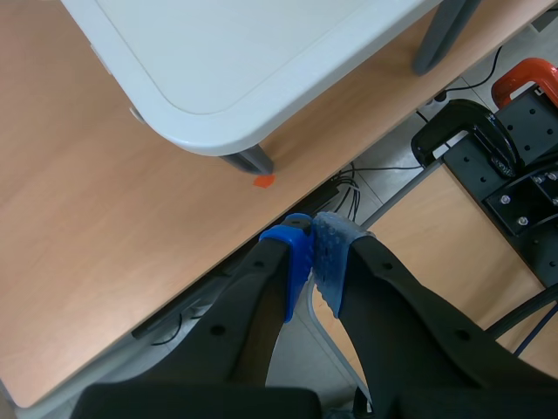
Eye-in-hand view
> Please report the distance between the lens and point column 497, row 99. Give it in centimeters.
Looks like 47.2 centimeters.
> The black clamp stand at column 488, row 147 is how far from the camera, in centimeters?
That's 39.3 centimeters.
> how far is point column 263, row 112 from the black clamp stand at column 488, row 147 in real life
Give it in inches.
Somewhere around 11.8 inches.
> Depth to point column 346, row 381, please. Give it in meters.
Roughly 1.186 meters from the viewpoint.
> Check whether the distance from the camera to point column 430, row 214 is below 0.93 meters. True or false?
True.
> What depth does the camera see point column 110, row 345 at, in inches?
The camera is 19.8 inches from point column 110, row 345.
